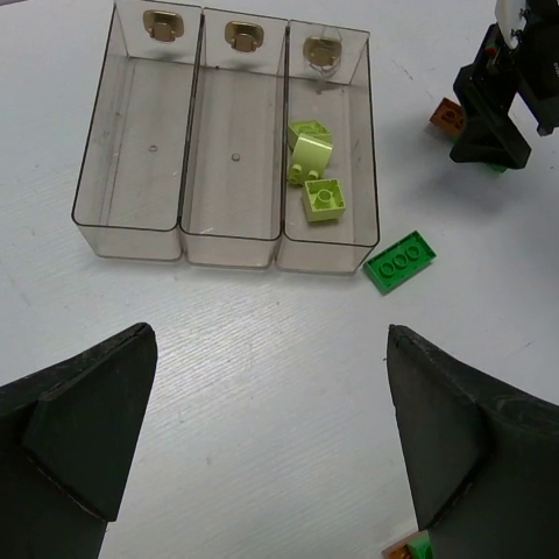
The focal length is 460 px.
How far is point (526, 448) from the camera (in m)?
0.062
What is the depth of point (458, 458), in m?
0.086
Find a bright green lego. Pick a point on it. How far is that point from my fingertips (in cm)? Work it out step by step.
Where the fingertips would meet: at (269, 335), depth: about 14.9 cm
Bright green lego: at (324, 203), depth: about 41.4 cm
Ahead = object depth - fingertip depth = 41.4 - 14.9 = 26.5 cm
Right of the fingertips: about 4.0 cm
Down from the fingertips: about -8.9 cm
Distance = sqrt(ahead^2 + right^2 + down^2) = sqrt(26.5^2 + 4.0^2 + (-8.9)^2) = 28.2 cm
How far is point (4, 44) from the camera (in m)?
0.448
